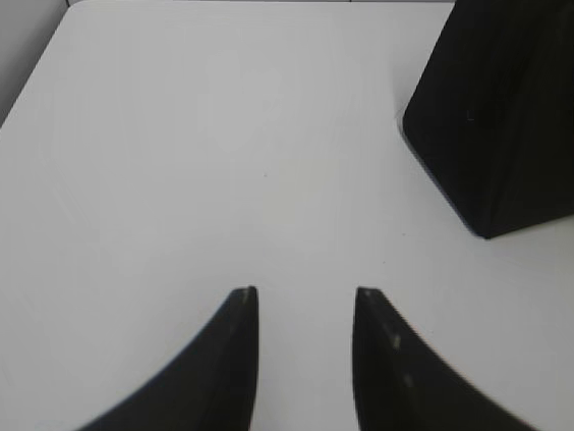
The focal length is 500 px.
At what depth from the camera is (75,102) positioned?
1.709 feet

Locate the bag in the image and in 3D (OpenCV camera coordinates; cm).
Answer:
[520, 107], at (16.1, -7.4, 34.1)

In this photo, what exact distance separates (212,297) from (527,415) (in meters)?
0.237

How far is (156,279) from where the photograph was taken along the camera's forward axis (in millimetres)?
401

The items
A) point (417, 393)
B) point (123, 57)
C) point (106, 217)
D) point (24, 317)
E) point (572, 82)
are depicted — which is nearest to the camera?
point (417, 393)

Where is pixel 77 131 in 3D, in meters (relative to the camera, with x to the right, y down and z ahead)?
(-0.205, -0.082, 0.495)

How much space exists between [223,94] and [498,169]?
0.293m

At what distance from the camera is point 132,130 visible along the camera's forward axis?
0.498 m

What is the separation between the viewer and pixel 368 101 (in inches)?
21.28

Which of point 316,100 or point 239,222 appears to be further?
point 316,100

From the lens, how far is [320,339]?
0.375m

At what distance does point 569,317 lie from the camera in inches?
15.41

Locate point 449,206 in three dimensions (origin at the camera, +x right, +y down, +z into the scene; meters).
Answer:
(0.149, -0.008, 0.457)

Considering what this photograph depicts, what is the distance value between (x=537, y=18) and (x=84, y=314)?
0.369m

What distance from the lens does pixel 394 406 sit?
0.079 metres

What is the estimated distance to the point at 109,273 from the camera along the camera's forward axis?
40.3 cm

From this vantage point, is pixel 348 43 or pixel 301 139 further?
pixel 348 43

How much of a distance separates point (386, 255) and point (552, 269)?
13.7cm
